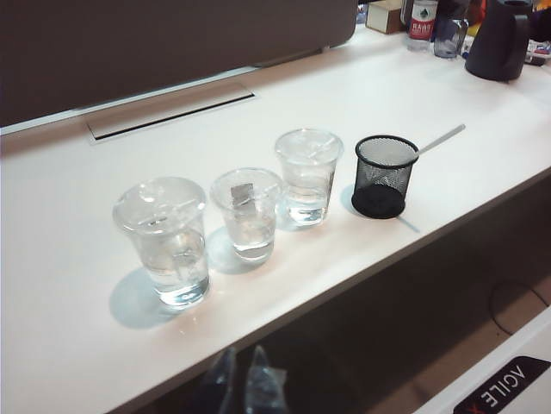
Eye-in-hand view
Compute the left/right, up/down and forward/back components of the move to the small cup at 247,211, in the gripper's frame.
left by 3.7 centimeters, then down by 15.3 centimeters, then forward by 34.5 centimeters
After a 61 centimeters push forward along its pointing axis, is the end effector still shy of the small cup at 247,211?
no
